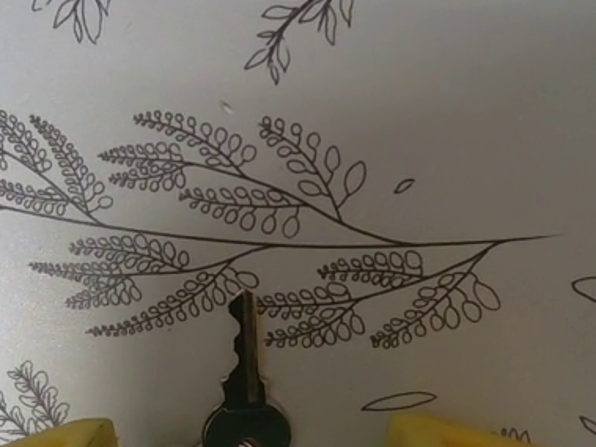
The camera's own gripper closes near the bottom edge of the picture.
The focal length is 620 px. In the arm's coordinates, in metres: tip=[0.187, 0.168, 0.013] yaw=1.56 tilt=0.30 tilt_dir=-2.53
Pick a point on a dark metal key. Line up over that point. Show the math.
Dark metal key: at (242, 361)
Spot straight below the gripper: (253, 436)
Gap right in the picture ≈ -0.001 m
Gap up in the picture ≈ 0.012 m
Picture right, in the arm's axes = (cos(yaw), sin(yaw)) = (cos(1.56), sin(1.56)) = (0.011, 1.000)
Picture up, in the arm's axes = (-sin(yaw), cos(yaw)) = (-1.000, 0.011)
Move = gap right × picture right + gap up × picture up = -0.001 × (0.011, 1.000) + 0.012 × (-1.000, 0.011) = (-0.012, -0.001) m
New position = tip + move = (0.187, 0.168) + (-0.012, -0.001) = (0.175, 0.167) m
Distance to move = √((-0.012)² + (-0.001)²) = 0.012 m
Lined up to begin with (within 0.02 m)? 0.012 < 0.02, so yes
